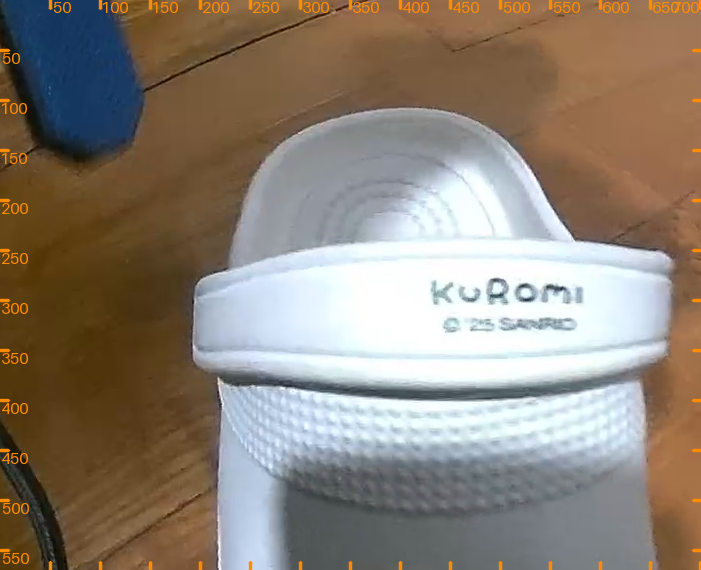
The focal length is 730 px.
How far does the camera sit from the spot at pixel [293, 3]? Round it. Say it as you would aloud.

Thirty-five centimetres.

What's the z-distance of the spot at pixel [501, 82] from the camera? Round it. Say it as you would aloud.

Thirty-one centimetres.

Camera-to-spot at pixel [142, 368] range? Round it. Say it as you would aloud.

Twenty-three centimetres.

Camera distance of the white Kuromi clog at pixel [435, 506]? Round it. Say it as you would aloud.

Nine centimetres.

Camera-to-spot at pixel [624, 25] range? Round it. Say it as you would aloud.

Thirty-four centimetres.

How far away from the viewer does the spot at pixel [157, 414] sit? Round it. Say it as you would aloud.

Twenty-two centimetres.

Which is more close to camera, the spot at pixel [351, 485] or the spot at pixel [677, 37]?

The spot at pixel [351, 485].

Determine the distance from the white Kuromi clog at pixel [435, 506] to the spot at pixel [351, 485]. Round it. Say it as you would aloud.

One centimetre.

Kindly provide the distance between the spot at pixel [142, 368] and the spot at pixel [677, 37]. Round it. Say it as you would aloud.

Thirty centimetres.

